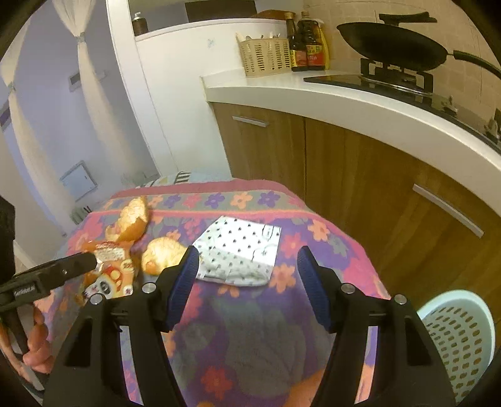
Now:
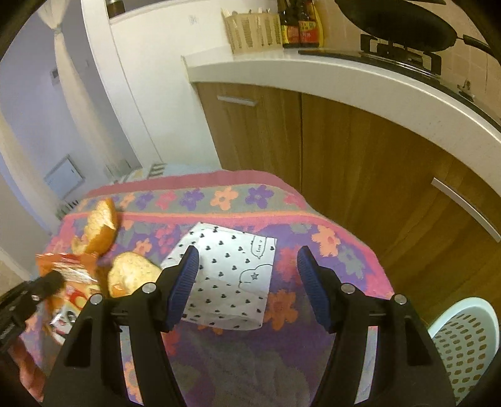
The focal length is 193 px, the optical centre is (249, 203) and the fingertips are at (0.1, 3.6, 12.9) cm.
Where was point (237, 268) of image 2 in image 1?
[251, 247]
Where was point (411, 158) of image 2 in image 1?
[395, 167]
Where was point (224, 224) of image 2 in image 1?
[241, 218]
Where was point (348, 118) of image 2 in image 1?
[343, 136]
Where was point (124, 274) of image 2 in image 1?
[156, 255]
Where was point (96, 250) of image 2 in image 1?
[128, 239]
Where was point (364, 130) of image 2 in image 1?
[356, 146]
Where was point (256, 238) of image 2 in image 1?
[266, 226]
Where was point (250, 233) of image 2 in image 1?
[261, 223]
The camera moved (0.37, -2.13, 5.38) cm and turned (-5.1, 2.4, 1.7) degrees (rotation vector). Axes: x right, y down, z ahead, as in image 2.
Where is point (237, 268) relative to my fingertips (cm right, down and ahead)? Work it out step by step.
Match in image 1: (251, 247)
Lens distortion: small
With the camera's turn undone = (251, 247) rotated by (5.1, -2.4, -1.7) degrees = (244, 229)
Disparity in y = 229 − 268 = -39 px
Pixels from centre = 229 − 203 = 26 px
Depth = (focal length × move down − pixels from centre × move ahead) ÷ disparity = (193 × (-2.13) − 26 × 5.38) ÷ (-39) = (-411.09 − 139.88) ÷ (-39) = -550.97 ÷ (-39) = 14.1 cm
Right of the camera ≈ -0.9 cm
Down from the camera ≈ 4.9 cm
From the fingertips = (right, down, depth) − fingertips = (-0.9, 4.9, 14.1) − (0.1, 3.6, 12.9) = (-1.0, 1.3, 1.2) cm
Would closing now pinch that exact spot? maybe
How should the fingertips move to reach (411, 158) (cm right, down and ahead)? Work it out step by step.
Match in image 1: (395, 167)
Lens distortion: too large to triangulate
Depth ≈ 16.9 cm
Right of the camera ≈ 19.8 cm
Down from the camera ≈ -5.5 cm
From the fingertips = (right, down, depth) − fingertips = (19.8, -5.5, 16.9) − (0.1, 3.6, 12.9) = (19.7, -9.1, 4.0) cm
Would closing now pinch that exact spot? no
